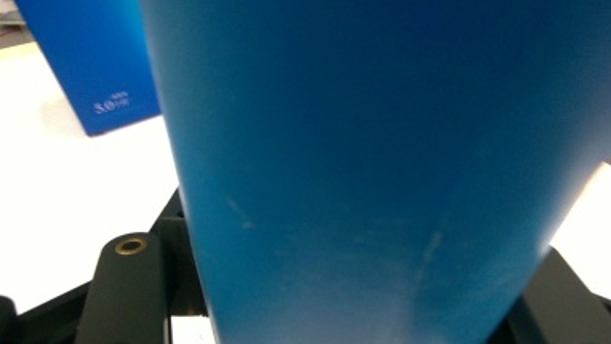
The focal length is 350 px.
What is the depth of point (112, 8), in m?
0.290
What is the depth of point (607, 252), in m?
0.258
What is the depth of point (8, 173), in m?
0.333
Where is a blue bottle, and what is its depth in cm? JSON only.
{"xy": [365, 148], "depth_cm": 4.0}
